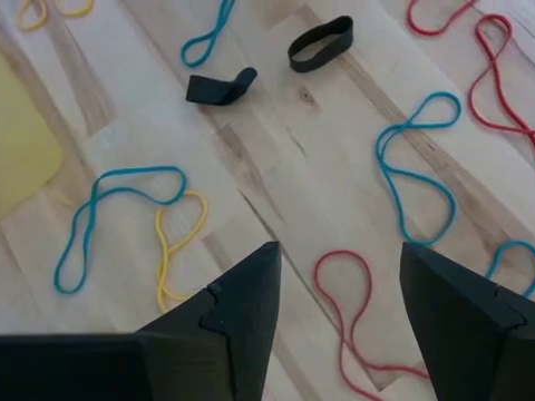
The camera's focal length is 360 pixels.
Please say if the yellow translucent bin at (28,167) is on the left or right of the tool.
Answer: Left.
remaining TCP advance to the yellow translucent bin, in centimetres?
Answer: 17.3 cm.
